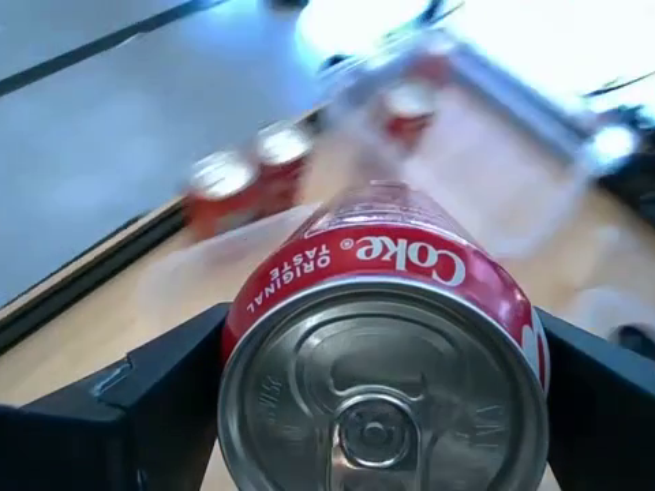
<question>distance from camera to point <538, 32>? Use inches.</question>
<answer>33.8 in</answer>
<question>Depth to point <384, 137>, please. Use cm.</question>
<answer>50.6 cm</answer>
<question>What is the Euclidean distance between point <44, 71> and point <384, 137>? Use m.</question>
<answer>1.624 m</answer>
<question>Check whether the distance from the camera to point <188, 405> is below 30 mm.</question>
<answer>No</answer>
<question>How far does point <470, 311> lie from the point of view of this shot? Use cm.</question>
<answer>7.4 cm</answer>
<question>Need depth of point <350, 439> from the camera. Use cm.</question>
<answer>7.8 cm</answer>
